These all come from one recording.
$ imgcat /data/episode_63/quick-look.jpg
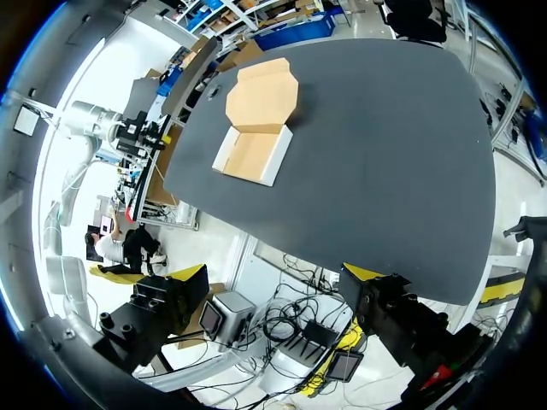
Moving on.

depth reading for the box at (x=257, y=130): 46.0 centimeters
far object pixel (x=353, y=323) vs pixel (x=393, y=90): pixel (x=353, y=323)
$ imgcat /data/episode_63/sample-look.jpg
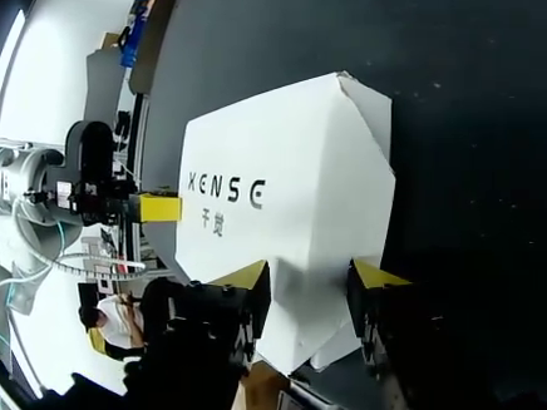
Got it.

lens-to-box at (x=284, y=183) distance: 11.9 centimeters
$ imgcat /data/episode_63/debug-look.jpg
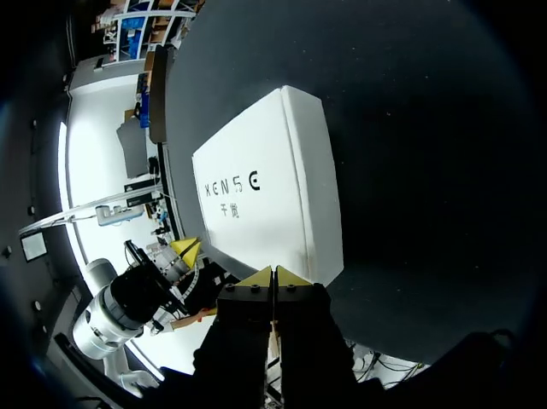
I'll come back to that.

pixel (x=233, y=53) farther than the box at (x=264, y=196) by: 4.8 centimeters
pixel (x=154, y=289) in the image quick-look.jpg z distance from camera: 6.7 centimeters
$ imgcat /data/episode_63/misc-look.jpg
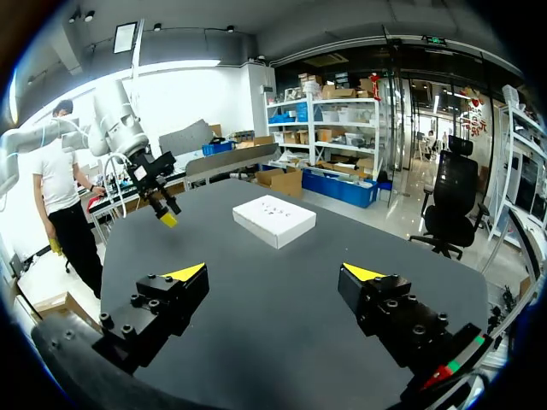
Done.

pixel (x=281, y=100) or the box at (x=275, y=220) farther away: pixel (x=281, y=100)
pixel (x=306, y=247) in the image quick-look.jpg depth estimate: 33.3 centimeters
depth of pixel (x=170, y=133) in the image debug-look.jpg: 53.4 centimeters
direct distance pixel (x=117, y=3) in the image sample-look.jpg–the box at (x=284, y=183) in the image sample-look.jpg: 391.7 centimeters
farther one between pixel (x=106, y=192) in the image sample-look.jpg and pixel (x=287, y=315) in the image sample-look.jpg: pixel (x=106, y=192) in the image sample-look.jpg
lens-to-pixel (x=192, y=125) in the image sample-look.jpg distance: 23.9 centimeters
